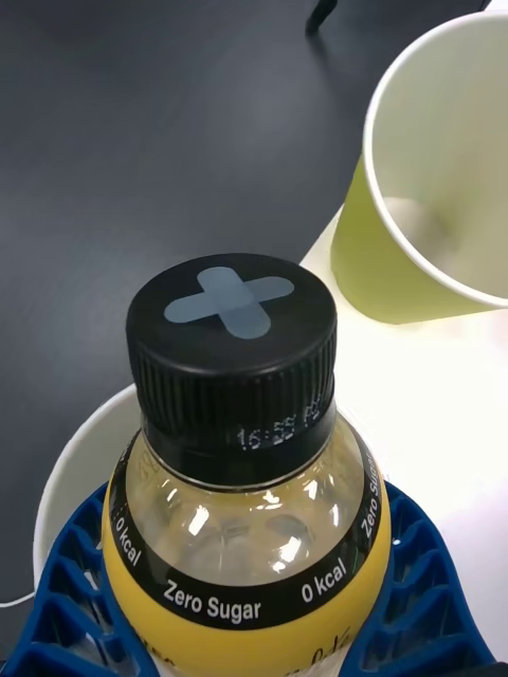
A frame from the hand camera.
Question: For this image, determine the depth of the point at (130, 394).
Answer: 25.2cm

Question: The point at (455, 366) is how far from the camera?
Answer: 48.7cm

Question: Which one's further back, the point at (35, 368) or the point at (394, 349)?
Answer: the point at (35, 368)

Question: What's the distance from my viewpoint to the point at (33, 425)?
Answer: 118.8cm

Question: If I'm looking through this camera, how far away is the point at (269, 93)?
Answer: 127.6cm

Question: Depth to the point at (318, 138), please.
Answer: 125.9cm

